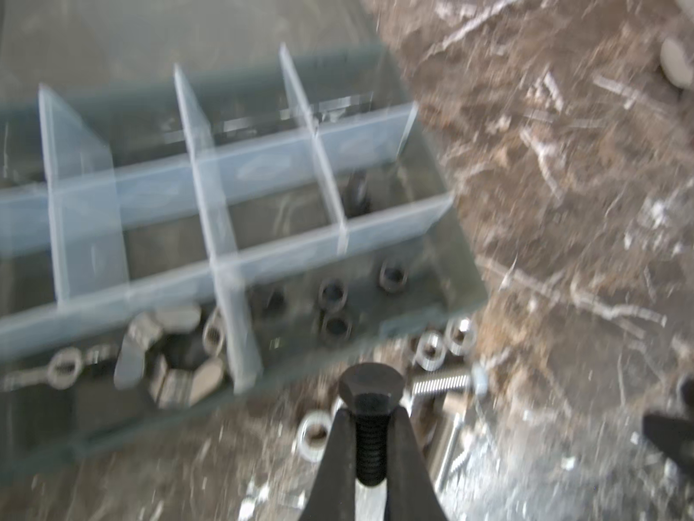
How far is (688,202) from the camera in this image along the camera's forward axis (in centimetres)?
25.1

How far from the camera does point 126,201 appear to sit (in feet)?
0.64

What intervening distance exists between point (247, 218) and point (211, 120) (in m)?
0.08

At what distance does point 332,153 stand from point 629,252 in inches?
10.52

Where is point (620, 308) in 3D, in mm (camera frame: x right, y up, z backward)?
(227, -37, -224)

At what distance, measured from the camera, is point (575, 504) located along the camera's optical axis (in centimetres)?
18.8

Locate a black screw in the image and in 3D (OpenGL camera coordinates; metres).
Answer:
[372, 392], at (0.009, -0.039, -0.092)

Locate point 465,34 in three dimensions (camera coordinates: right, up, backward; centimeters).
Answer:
(12.3, 21.8, -29.1)

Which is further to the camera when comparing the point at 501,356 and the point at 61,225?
the point at 501,356

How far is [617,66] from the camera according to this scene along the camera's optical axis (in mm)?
290

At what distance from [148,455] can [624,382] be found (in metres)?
0.34

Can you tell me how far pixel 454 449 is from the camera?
0.18m

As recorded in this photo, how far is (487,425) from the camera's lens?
20.0cm

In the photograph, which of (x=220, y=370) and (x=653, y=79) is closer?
(x=220, y=370)

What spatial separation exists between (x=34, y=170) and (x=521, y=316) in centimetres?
37.6

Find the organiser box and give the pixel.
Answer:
(407,288)

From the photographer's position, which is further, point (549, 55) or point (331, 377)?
point (549, 55)

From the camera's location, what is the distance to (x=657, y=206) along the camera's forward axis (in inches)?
9.81

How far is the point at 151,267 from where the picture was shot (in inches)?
8.58
